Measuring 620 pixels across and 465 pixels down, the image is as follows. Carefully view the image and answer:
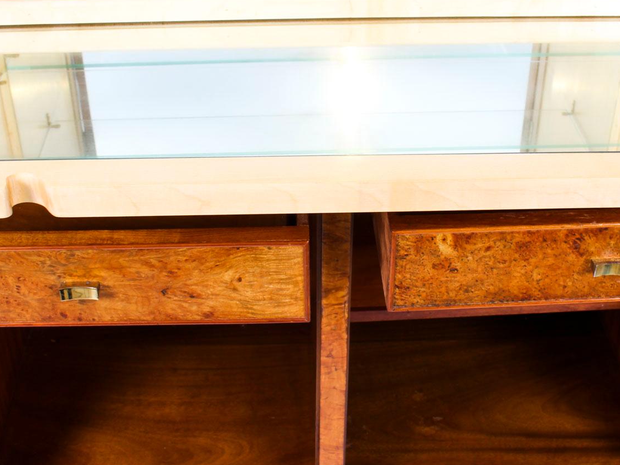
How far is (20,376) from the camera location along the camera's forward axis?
44.7 inches

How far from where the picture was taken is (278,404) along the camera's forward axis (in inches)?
42.7

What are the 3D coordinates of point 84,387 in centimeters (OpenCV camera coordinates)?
(-29, 20, 112)

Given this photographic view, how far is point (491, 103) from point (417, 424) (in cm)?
48

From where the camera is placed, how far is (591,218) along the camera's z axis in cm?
65

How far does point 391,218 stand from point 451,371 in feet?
1.79

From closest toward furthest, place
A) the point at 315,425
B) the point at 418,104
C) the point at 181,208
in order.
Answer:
the point at 181,208, the point at 418,104, the point at 315,425

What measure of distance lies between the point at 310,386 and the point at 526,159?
0.58m

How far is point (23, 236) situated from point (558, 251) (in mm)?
415

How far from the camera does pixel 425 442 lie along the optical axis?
1035 mm

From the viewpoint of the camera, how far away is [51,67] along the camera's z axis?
2.50 ft

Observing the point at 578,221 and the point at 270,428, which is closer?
the point at 578,221

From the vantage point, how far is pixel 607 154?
0.62m

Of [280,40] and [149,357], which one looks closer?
[280,40]

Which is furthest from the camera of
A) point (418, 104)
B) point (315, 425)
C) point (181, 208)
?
point (315, 425)

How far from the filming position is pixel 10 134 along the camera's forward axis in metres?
0.69

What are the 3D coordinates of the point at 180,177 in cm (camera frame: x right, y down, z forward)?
(-9, -4, 60)

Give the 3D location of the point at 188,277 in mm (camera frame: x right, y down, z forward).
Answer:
(-95, 35, 664)

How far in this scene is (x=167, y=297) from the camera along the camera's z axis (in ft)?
2.22

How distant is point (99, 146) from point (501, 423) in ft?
2.12

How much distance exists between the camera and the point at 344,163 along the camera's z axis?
612 mm

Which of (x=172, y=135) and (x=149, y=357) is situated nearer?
(x=172, y=135)

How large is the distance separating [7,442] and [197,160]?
0.59 metres
